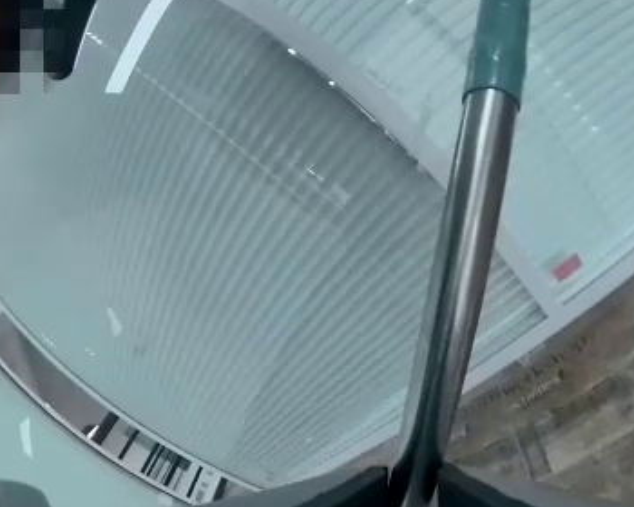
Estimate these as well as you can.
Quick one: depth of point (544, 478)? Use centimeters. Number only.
18.6
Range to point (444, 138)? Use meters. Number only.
0.329
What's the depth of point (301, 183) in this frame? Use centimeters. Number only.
41.1
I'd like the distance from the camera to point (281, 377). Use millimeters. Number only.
564
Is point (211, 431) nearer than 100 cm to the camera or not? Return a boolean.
true
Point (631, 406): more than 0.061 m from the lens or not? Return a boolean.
true
